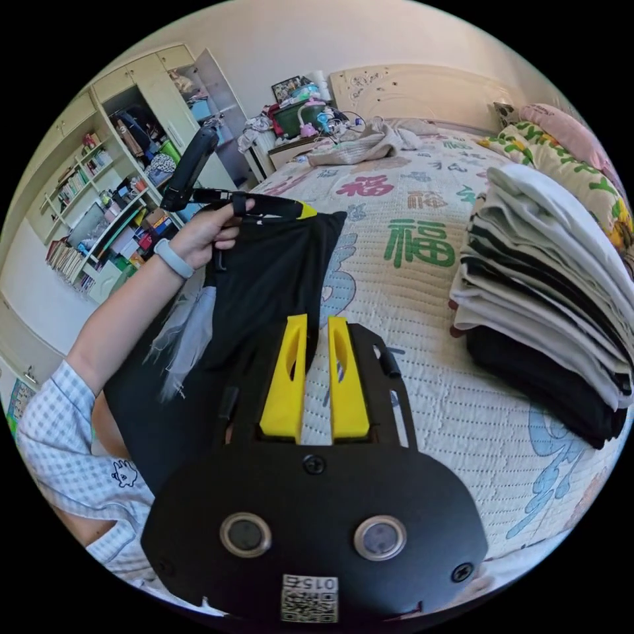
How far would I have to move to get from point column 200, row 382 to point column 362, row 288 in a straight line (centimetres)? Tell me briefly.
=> Around 23.9 cm, point to point.
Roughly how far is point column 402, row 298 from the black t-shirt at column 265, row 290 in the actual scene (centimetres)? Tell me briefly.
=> I'd say 17.0 cm.
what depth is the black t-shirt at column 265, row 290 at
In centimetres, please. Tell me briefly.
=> It's 24.2 cm away.
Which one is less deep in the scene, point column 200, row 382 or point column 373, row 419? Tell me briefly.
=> I'd say point column 373, row 419.
